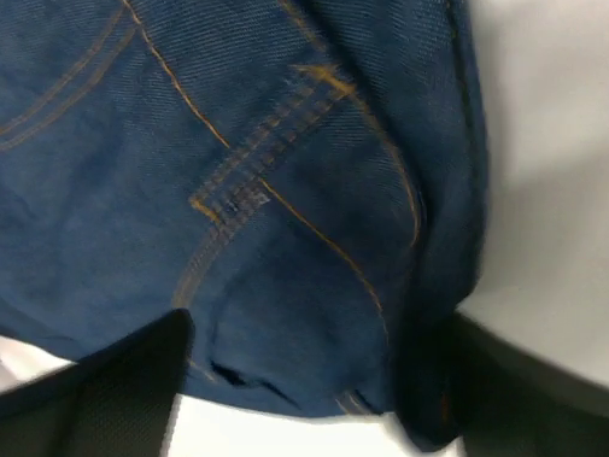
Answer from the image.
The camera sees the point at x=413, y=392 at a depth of 135 millimeters.
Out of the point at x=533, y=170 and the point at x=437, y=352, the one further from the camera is the point at x=437, y=352.
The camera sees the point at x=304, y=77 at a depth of 118 millimeters.
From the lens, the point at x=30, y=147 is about 201 millimeters away.
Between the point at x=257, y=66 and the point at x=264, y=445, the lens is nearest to the point at x=257, y=66.
